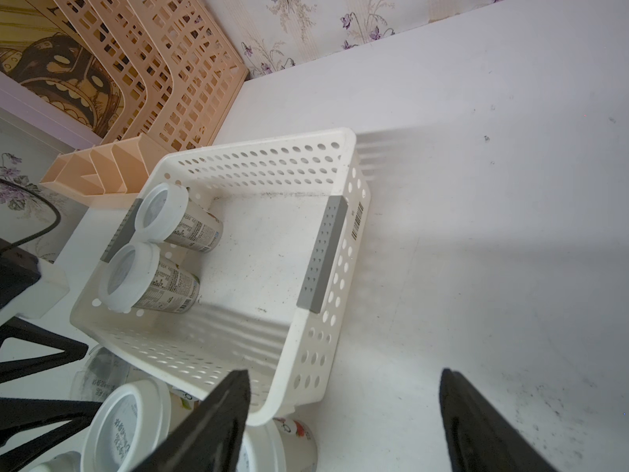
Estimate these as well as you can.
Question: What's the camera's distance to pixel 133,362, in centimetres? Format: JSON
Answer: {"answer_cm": 22}

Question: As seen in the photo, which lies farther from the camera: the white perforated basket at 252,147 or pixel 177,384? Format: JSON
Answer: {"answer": "white perforated basket at 252,147"}

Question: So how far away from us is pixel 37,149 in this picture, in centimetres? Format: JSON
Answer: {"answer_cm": 62}

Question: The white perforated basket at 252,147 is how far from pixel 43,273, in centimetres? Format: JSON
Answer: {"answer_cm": 20}

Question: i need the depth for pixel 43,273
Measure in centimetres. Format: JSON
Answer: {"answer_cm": 21}

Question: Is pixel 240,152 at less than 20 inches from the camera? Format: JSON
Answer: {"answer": true}

